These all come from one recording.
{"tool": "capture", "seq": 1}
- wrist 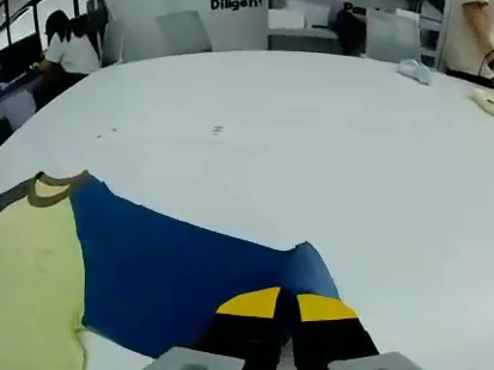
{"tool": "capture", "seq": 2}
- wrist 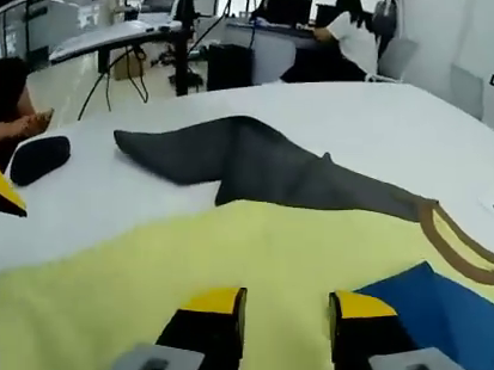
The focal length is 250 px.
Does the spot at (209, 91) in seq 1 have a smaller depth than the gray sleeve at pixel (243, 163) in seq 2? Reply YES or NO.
NO.
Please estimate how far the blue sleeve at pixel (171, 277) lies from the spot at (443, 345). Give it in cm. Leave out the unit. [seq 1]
23.7
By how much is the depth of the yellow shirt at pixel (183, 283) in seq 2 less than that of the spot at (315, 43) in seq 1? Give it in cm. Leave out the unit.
158.4
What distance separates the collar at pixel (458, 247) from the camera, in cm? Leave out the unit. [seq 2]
17.3
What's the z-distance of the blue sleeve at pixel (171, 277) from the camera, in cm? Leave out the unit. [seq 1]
20.1
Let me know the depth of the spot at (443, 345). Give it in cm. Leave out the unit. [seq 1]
12.5
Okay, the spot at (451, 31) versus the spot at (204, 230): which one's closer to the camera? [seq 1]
spot at (204, 230)
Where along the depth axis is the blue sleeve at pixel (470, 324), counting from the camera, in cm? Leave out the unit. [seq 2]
11.0
